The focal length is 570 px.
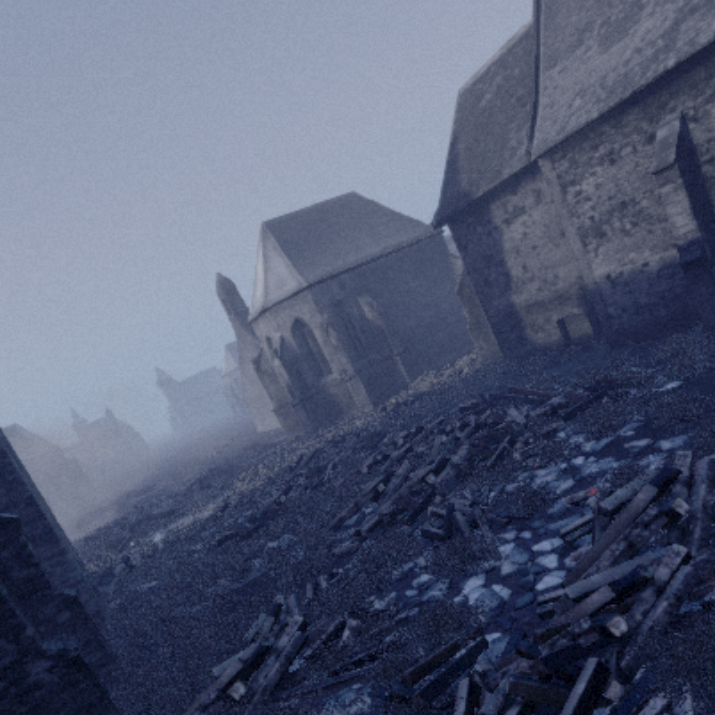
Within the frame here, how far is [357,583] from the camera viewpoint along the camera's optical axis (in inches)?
386

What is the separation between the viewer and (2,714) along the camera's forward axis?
6.84 m

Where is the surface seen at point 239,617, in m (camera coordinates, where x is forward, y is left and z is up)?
(10.97, 2.36, -5.26)

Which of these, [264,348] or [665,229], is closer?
[665,229]

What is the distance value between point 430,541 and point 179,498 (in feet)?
78.3

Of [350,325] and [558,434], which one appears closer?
[558,434]

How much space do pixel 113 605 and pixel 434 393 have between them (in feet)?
50.0

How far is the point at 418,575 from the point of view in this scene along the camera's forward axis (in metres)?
9.77

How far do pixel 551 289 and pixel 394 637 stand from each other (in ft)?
56.7

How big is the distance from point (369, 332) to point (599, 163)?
55.5ft

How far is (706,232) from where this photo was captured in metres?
15.5

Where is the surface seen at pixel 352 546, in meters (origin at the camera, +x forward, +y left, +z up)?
(12.16, 0.10, -4.21)

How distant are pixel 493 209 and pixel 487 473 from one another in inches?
532

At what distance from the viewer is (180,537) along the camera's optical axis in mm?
21025

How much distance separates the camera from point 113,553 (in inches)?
953

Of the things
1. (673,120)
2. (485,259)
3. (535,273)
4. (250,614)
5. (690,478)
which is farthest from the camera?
(485,259)

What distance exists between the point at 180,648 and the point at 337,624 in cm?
456

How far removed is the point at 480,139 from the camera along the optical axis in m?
23.7

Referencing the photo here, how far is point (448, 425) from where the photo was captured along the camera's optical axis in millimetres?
18109

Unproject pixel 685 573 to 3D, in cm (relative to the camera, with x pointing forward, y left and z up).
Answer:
(575, -355, -234)

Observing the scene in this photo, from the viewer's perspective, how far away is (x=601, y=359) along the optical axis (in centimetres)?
1923

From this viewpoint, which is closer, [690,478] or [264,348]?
[690,478]

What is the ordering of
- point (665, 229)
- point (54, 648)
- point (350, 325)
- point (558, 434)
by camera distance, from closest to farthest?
1. point (54, 648)
2. point (558, 434)
3. point (665, 229)
4. point (350, 325)
